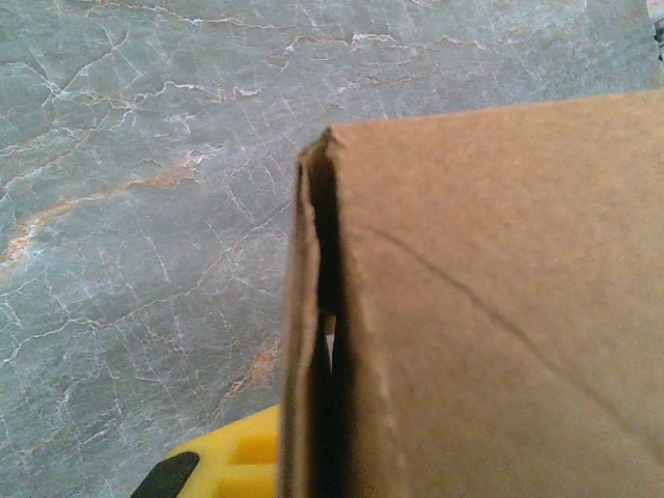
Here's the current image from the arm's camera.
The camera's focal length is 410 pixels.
The spot at (553,62): how much farther than the spot at (174,89)?
[a] 12 inches
[b] 4 inches
[c] 2 inches
[d] 7 inches
Answer: [d]
Along the viewing direction, how far away is the spot at (236,301)?
[a] 8 inches
[b] 15 inches
Answer: [a]
Which object lies further away from the lens, the spot at (260,128) or the spot at (135,103)?
[a] the spot at (260,128)
[b] the spot at (135,103)
Answer: [a]
